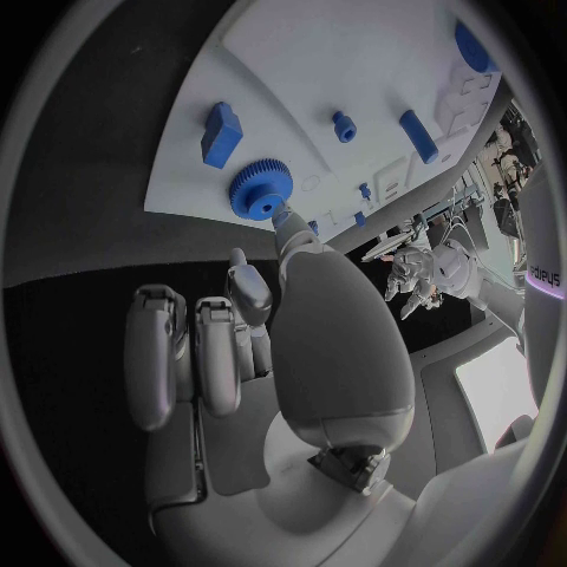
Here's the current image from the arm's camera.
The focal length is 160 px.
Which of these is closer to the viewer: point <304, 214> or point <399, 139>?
point <399, 139>
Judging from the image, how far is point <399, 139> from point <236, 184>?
about 17.4 cm
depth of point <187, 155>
about 8.2 cm
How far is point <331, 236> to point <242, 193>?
about 31.5 cm
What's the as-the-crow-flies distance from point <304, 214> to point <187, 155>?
about 17.4 cm
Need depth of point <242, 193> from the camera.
about 12.1 cm
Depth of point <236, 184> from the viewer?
about 11.7 cm
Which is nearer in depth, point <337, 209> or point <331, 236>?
point <337, 209>
